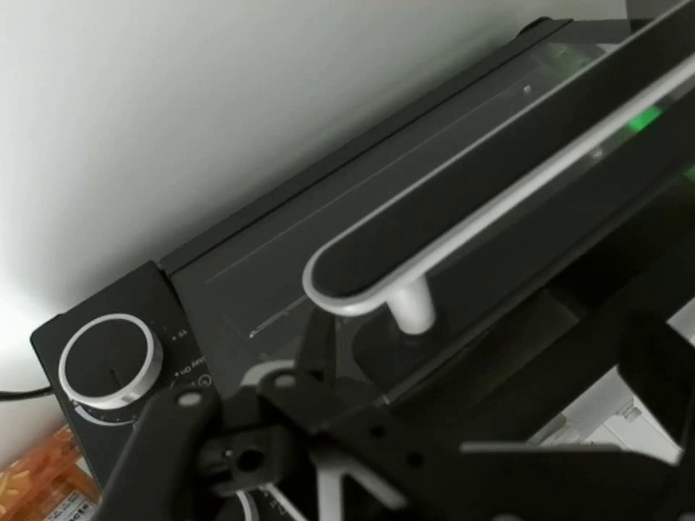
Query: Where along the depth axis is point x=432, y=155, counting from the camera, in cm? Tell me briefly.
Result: Around 30.9 cm.
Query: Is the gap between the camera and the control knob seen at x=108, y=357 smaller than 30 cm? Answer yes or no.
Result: yes
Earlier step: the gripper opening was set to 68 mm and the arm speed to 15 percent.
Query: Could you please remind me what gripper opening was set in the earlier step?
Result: The gripper opening was set to 68 mm.
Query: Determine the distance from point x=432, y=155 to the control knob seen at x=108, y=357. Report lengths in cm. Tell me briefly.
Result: Approximately 19.9 cm.
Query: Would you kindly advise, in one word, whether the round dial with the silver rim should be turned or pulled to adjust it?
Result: Turn
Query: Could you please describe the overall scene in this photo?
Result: A dark countertop appliance that looks like a toaster oven stands against a pale wall, with a silver-edged bar handle and a round control on its front. Black gripper parts fill much of the lower foreground. An orange package is partly visible at the lower left.
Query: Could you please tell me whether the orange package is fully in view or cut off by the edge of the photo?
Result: It is cut off by the edge of the photo.
